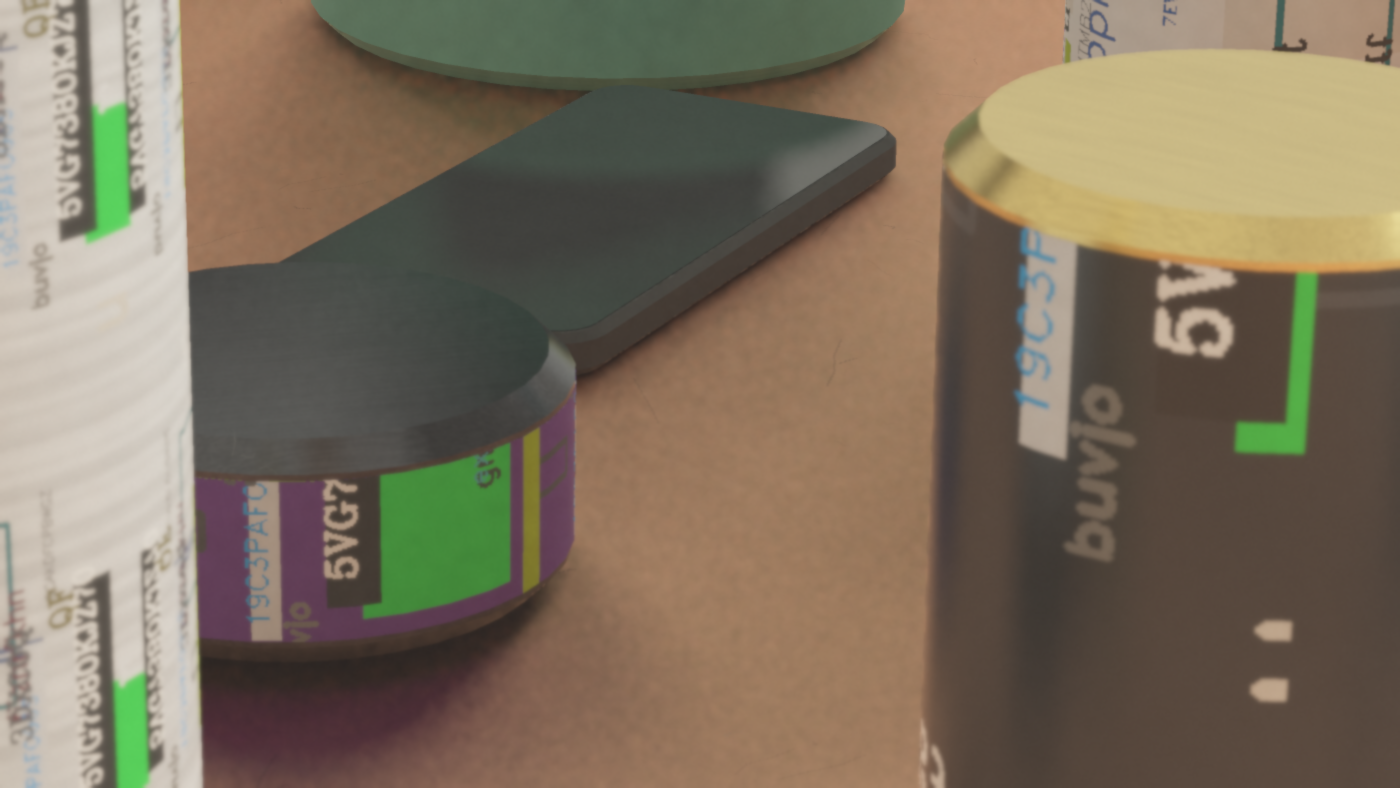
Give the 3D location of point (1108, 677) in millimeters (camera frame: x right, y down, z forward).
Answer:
(47, 33, 486)

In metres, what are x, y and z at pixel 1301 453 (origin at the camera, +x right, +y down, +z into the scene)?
(0.067, 0.007, 0.471)

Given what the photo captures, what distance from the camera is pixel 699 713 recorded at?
600 mm

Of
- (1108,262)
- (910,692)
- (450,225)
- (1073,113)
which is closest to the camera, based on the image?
(1108,262)

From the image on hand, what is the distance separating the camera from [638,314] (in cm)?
73.7

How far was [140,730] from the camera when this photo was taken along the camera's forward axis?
45.1cm

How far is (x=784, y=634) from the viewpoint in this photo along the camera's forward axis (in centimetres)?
62.6

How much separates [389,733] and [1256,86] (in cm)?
16.2

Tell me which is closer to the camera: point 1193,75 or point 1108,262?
point 1108,262

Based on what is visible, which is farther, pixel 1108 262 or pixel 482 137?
pixel 482 137

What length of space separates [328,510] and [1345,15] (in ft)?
0.712

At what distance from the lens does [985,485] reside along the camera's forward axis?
49.2 cm

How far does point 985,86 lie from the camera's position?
2.926ft

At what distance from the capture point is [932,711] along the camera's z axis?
51.5 cm

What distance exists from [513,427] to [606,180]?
0.626ft

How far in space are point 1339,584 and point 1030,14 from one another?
47.9 centimetres

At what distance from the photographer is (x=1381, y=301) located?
466mm
